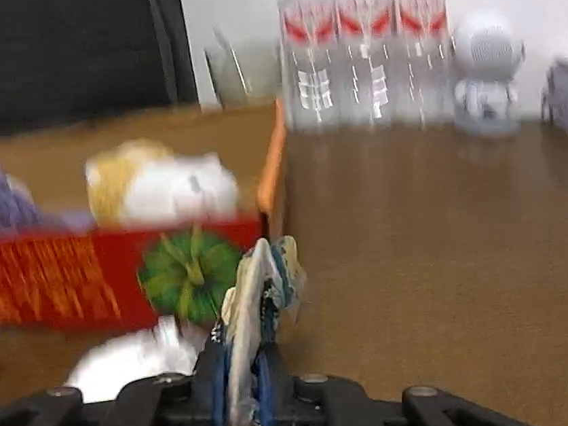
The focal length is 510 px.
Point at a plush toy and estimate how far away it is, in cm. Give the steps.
Location: (135, 182)
Endpoints: (87, 182), (236, 182)
Size in pixels = 236 − 87 = 149 px
Physical size ≈ 11.6 cm
Depth = focal length × physical size / size in pixels = 510 × 11.6 / 149 = 39.7 cm
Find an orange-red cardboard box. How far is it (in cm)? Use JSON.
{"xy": [26, 277], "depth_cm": 27.1}
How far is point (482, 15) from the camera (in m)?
0.477
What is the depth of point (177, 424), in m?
0.089
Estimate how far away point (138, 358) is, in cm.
21.2
